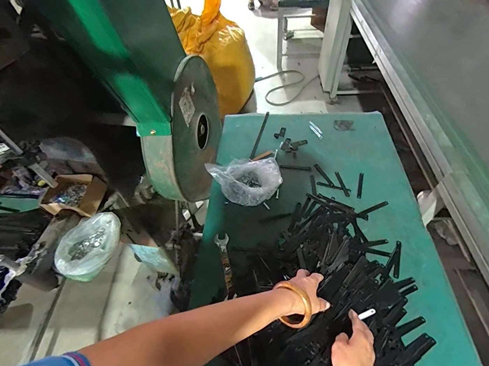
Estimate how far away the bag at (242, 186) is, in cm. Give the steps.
Edges: (207, 171), (278, 166)
Real span ≈ 22.4 cm
Span in pixels = √((278 - 207)² + (171 - 166)²) = 71 px
Focal length ≈ 270 px
Depth = focal length · real span / span in pixels = 270 · 22.4 / 71 = 85.2 cm
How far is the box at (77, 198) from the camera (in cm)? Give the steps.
Edges: (43, 194), (104, 197)
Real span ≈ 15.9 cm
Span in pixels = √((104 - 43)² + (197 - 194)²) = 61 px
Depth = focal length · real span / span in pixels = 270 · 15.9 / 61 = 70.4 cm
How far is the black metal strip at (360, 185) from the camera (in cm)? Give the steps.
Edges: (361, 172), (358, 198)
Real span ≈ 8.0 cm
Span in pixels = √((361 - 358)² + (198 - 172)²) = 26 px
Depth = focal length · real span / span in pixels = 270 · 8.0 / 26 = 83.1 cm
